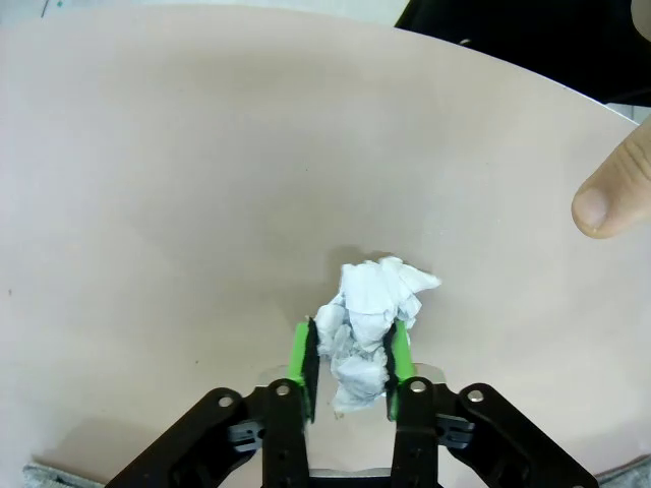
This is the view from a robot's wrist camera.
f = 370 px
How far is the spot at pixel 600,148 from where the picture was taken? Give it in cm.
It's roughly 15.3 cm from the lens.
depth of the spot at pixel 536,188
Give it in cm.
15.6 cm from the camera.
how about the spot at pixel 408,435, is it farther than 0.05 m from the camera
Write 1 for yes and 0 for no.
1
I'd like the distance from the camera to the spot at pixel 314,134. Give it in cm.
It's 14.4 cm away.
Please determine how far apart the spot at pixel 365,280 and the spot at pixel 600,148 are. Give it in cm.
Around 14.7 cm, point to point.
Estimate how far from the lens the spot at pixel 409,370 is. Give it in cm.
Maybe 11.8 cm.
